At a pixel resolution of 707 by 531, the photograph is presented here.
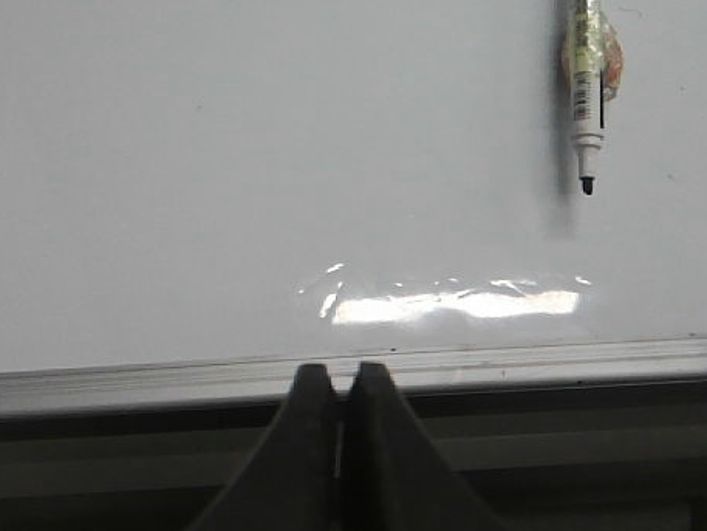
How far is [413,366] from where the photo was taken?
0.349 metres

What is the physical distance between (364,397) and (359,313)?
0.823 feet

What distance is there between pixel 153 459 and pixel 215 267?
92mm

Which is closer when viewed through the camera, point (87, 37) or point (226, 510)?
point (226, 510)

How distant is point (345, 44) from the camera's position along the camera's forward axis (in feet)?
1.199

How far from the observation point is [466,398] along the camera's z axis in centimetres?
35.2

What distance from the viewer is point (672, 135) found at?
0.374 meters

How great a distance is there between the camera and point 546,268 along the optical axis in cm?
36.2

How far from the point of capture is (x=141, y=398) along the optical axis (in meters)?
0.338

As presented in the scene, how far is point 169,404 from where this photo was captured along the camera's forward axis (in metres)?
0.338

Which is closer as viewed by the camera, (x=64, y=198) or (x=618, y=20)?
(x=64, y=198)

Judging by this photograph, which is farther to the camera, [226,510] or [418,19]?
[418,19]

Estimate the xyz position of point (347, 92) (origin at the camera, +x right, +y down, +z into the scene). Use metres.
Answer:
(-0.003, -0.084, 0.363)

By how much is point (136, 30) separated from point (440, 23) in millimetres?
148

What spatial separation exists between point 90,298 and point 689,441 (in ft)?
0.987

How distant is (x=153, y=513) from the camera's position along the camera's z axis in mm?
399

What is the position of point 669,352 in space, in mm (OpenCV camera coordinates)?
(145, 39, 360)

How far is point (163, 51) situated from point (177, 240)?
0.092 metres

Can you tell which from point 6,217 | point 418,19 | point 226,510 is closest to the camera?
point 226,510

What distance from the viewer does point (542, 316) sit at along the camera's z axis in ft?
1.180

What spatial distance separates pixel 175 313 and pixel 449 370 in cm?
12.6

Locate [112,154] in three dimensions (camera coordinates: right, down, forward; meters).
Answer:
(-0.112, -0.052, 0.350)

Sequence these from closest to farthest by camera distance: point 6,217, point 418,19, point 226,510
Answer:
point 226,510, point 6,217, point 418,19
